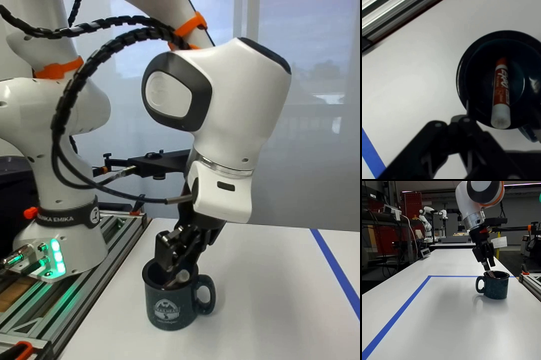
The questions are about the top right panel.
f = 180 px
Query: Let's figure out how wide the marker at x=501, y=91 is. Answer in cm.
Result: 1.7 centimetres
